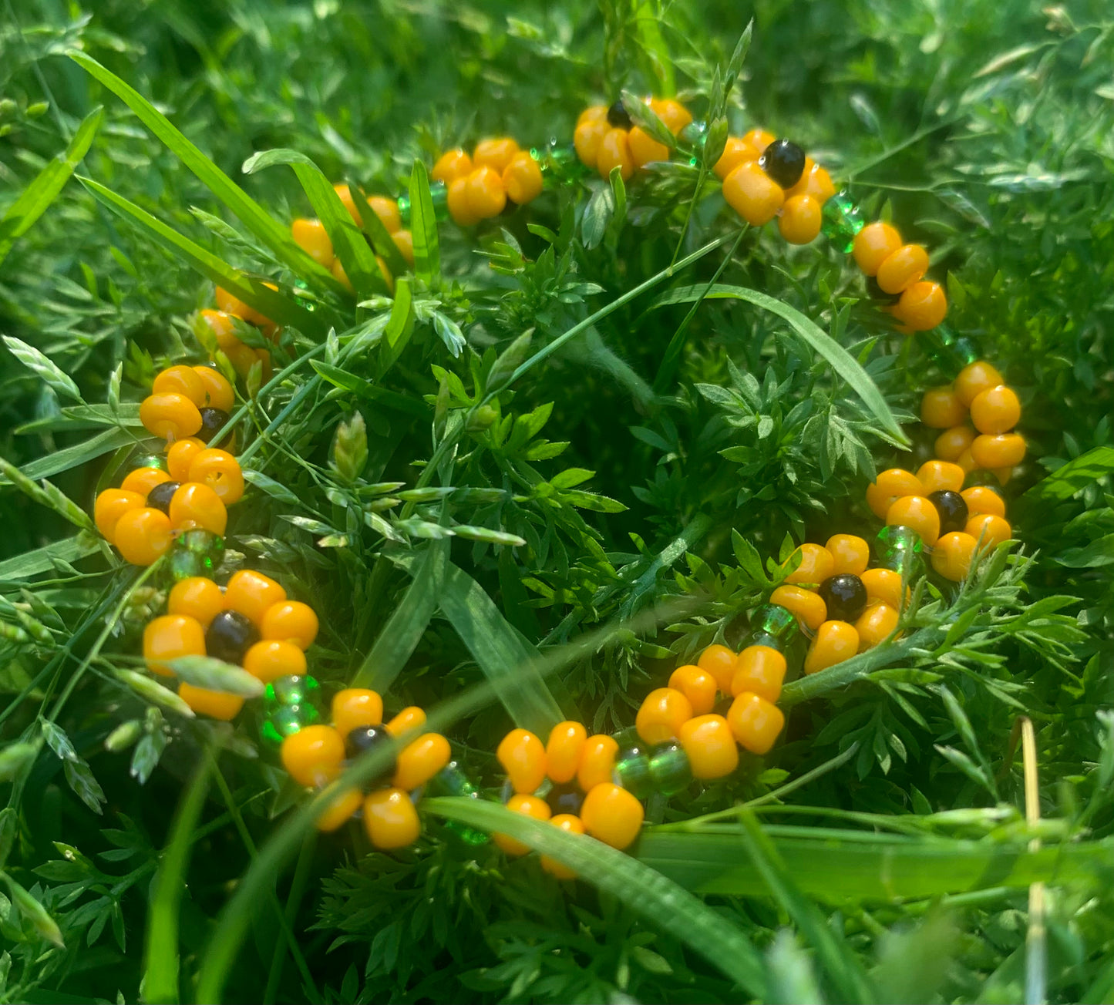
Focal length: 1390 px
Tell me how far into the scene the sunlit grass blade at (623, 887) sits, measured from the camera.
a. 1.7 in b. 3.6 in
b. 3.6 in

